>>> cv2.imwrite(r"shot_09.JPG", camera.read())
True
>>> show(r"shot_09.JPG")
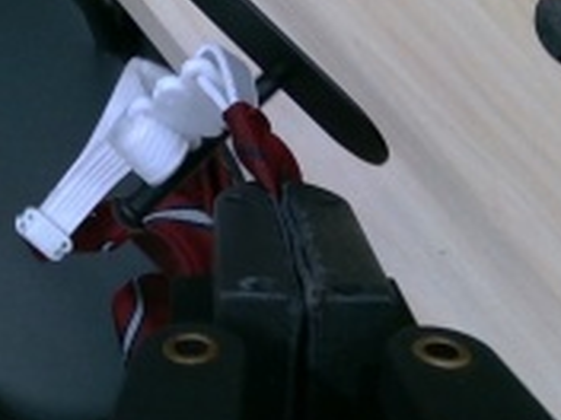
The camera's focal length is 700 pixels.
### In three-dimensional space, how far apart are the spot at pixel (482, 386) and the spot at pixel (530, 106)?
29.0 cm

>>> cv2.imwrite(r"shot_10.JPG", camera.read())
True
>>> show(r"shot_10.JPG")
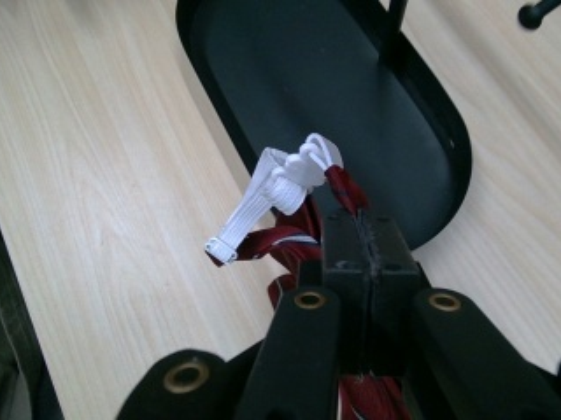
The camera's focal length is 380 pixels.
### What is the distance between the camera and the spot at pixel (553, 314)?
25.1 cm

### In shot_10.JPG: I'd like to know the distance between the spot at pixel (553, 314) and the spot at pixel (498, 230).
6.9 cm

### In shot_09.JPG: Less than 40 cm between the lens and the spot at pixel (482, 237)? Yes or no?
yes

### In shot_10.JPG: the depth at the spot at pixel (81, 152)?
32.2 cm

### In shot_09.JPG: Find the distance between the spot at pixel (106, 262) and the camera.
29.7 cm

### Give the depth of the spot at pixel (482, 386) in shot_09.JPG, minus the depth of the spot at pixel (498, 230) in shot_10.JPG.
-20.3 cm

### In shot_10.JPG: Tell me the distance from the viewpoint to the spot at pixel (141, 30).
34.9 cm

